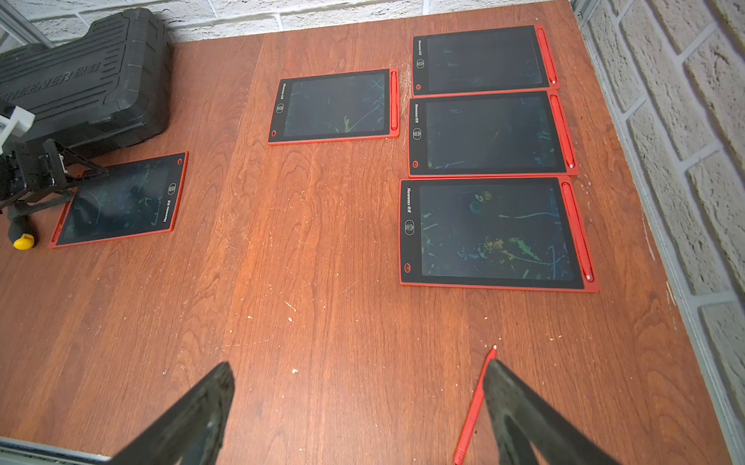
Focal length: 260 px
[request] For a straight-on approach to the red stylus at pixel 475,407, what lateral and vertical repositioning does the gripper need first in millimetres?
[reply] right by 118 / down by 189
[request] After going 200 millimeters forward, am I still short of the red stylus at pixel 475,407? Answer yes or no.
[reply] no
